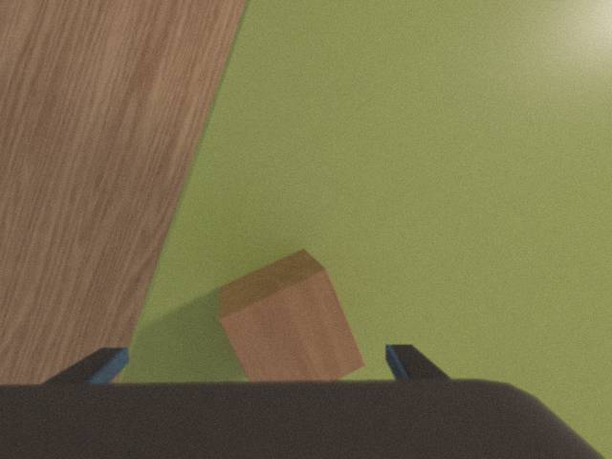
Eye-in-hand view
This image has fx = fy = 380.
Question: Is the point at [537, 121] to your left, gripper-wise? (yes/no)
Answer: no

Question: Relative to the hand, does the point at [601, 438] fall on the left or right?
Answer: right

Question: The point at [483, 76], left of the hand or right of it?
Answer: right

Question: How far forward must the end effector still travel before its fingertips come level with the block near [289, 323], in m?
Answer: ~0.032 m

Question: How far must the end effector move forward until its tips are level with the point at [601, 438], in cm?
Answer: ~12.2 cm

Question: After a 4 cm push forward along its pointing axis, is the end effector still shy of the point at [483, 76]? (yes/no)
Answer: yes

